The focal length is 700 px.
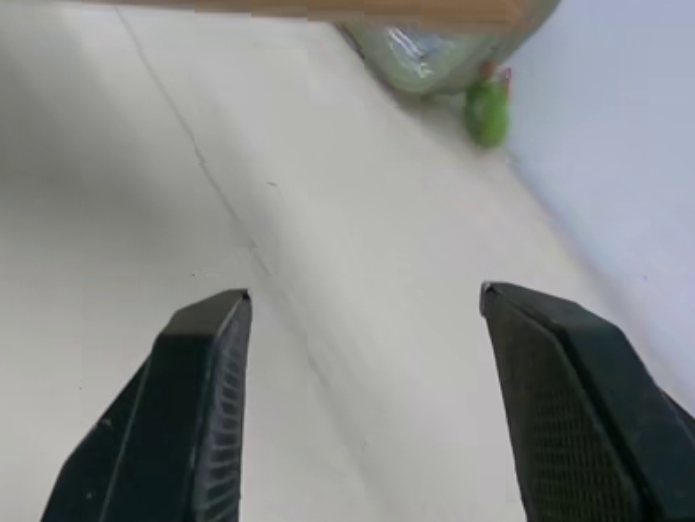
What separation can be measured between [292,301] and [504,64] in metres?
0.409

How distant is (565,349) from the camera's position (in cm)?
7.6

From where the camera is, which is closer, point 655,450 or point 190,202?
point 655,450

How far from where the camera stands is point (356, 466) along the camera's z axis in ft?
0.979

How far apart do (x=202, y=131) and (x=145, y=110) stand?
0.034 m

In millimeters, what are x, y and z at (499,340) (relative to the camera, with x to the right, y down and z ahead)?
(21, 11, 101)

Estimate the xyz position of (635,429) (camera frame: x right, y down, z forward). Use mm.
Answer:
(26, 15, 66)

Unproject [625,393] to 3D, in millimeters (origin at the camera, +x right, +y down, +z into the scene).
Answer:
(27, 13, 70)

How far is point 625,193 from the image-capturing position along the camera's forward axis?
62.8 cm

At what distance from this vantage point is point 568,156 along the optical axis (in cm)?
64.1

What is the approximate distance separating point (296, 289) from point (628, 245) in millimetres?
404

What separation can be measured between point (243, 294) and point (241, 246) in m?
0.234

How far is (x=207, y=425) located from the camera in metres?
0.067

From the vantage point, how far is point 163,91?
35.1 cm

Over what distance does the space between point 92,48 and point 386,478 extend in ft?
0.800

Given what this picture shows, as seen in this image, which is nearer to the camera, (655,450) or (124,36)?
(655,450)

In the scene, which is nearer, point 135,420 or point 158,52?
point 135,420

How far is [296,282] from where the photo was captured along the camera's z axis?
34.1 cm

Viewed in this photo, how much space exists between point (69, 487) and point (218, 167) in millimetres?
297

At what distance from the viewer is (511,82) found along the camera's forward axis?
25.35 inches

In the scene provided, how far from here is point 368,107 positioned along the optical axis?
0.527 m
